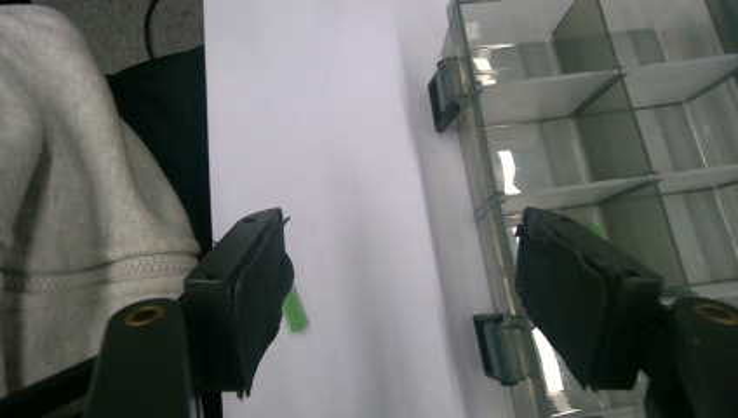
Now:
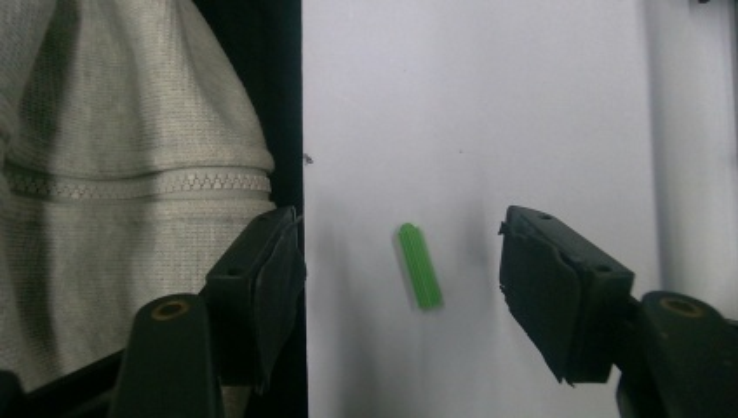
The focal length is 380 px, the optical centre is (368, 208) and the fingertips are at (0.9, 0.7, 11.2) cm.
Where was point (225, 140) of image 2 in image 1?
[161, 235]
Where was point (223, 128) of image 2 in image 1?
[159, 226]
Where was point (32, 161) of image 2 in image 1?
[13, 264]
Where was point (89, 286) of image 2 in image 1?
[55, 353]
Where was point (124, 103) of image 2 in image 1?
[84, 215]
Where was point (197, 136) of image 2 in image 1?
[140, 234]
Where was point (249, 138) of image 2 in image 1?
[180, 231]
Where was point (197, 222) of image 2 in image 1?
[141, 294]
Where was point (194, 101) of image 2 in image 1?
[137, 211]
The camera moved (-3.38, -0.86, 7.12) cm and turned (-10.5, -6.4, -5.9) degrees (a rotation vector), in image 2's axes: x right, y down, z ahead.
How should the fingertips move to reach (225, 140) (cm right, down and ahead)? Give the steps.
Match in image 1: (161, 235)
Lens distortion: small, but the parallax is too slight for a reliable depth
Depth by eye ≈ 14.4 cm
Right of the camera = (x - centre x) * depth / focal length = (225 - 368) * 14.4 / 380 = -5.4 cm
Down from the camera = (y - centre y) * depth / focal length = (140 - 208) * 14.4 / 380 = -2.6 cm
Offset = (right, down, depth) - fingertips = (-5.4, -2.6, 14.4) - (0.9, 0.7, 11.2) = (-6.3, -3.3, 3.2) cm
Between the fingers? no
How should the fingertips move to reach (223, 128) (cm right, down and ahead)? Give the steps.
Match in image 1: (159, 226)
Lens distortion: small
With the camera's turn undone = (159, 226) rotated by (10.5, 6.4, 5.9) degrees = (212, 138)
Disparity in x = 212 - 223 = -11 px
Pixels from centre = 212 - 368 = -156 px
Depth = (focal length * move right - pixels from centre * move ahead) / disparity = (380 * (-3.38) - (-156) * 7.12) / (-11) = (-1284.4 - (-1110.72)) / (-11) = -173.68 / (-11) = 15.8 cm
Right of the camera = (x - centre x) * depth / focal length = (223 - 368) * 15.8 / 380 = -6.0 cm
Down from the camera = (y - centre y) * depth / focal length = (128 - 208) * 15.8 / 380 = -3.3 cm
Offset = (right, down, depth) - fingertips = (-6.0, -3.3, 15.8) - (0.9, 0.7, 11.2) = (-6.9, -4.0, 4.6) cm
Between the fingers? no
